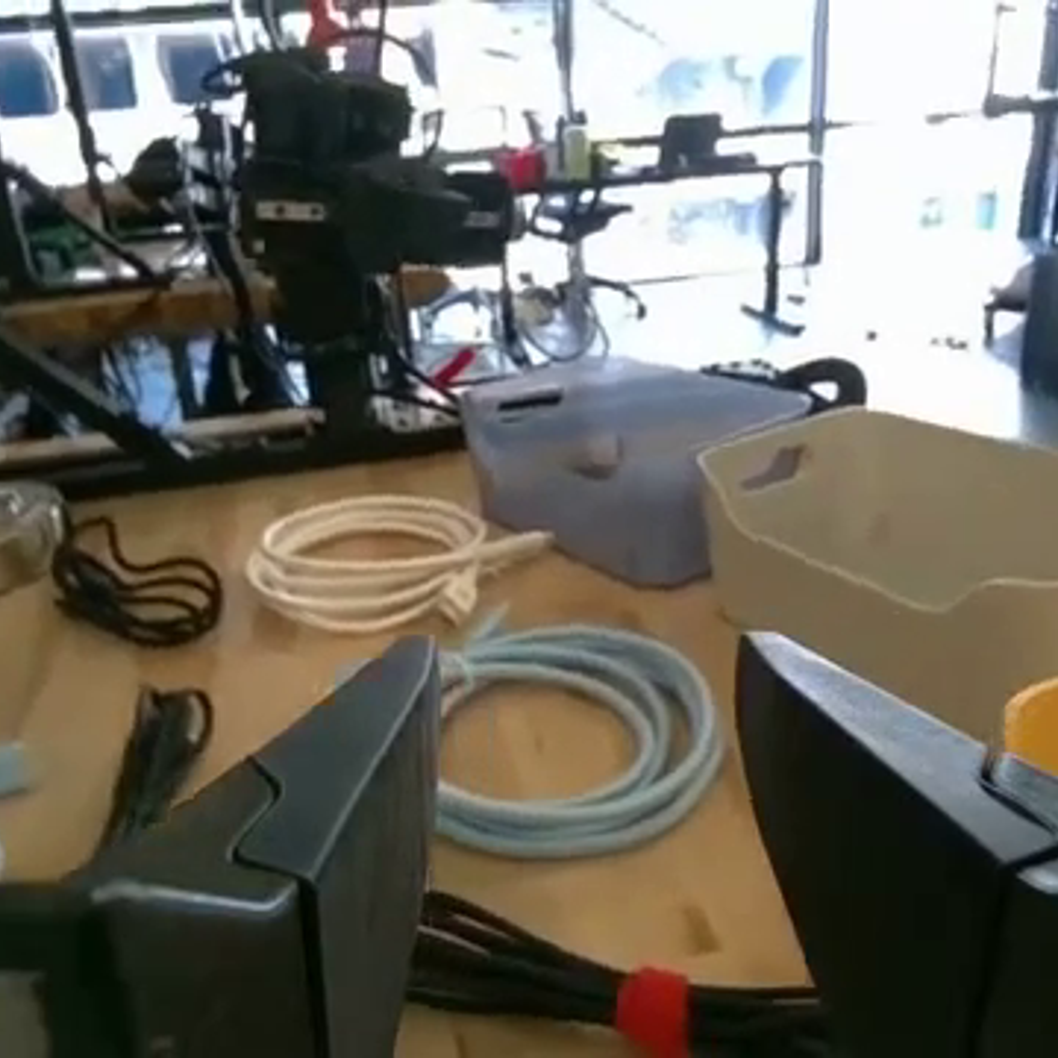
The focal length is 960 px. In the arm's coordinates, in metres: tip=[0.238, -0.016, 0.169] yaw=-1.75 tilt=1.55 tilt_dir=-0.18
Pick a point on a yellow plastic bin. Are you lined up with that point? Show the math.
Yellow plastic bin: at (971, 559)
Spot straight below the gripper: below the picture
Gap right in the picture ~ 0.209 m
Gap up in the picture ~ 0.360 m
Picture right, in the arm's axes = (cos(yaw), sin(yaw)) = (cos(-1.75), sin(-1.75)) = (-0.178, -0.984)
Picture up, in the arm's axes = (-sin(yaw), cos(yaw)) = (0.984, -0.178)
Move = gap right * picture right + gap up * picture up = 0.209 * (-0.178, -0.984) + 0.360 * (0.984, -0.178) = (0.317, -0.270) m
New position = tip + move = (0.238, -0.016) + (0.317, -0.270) = (0.555, -0.286) m
Length of the move = sqrt(0.317**2 + (-0.270)**2) = 0.416 m
Lined up (within 0.02 m)? 0.416 >= 0.02, so no
